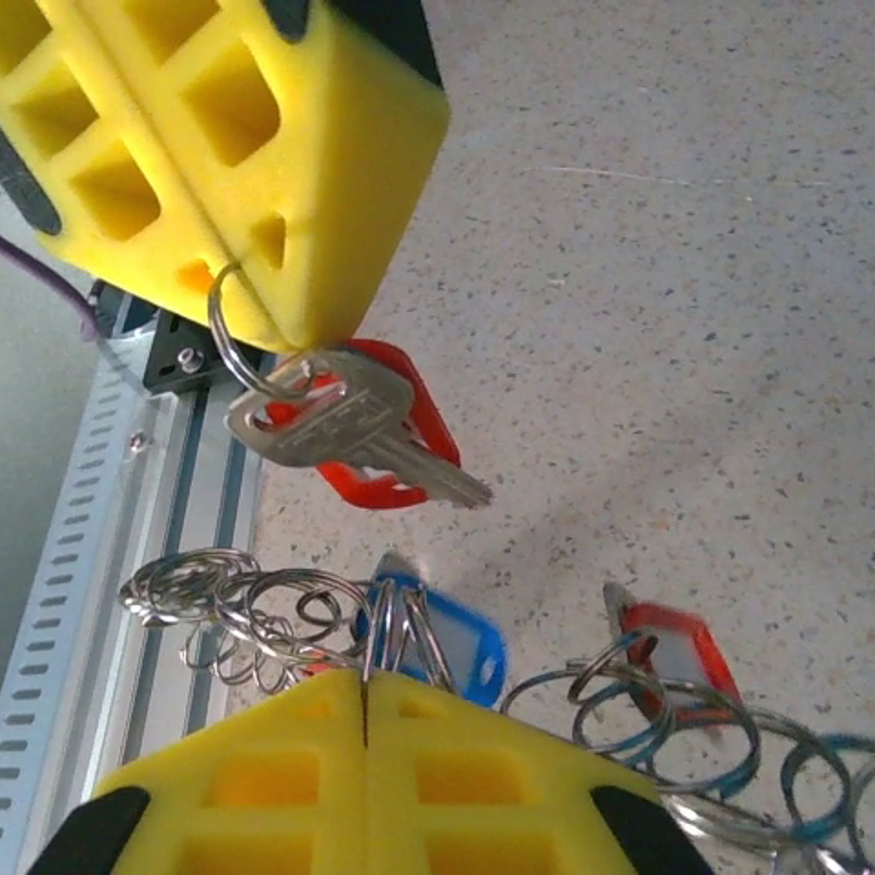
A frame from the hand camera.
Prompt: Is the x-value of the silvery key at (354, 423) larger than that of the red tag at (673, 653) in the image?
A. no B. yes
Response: A

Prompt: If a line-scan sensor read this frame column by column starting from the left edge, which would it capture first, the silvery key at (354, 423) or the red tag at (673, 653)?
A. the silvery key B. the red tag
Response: A

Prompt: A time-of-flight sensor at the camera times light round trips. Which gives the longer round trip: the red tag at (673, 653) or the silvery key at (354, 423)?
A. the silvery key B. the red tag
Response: B

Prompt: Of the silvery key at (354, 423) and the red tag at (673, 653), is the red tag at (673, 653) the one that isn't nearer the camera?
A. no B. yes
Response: B

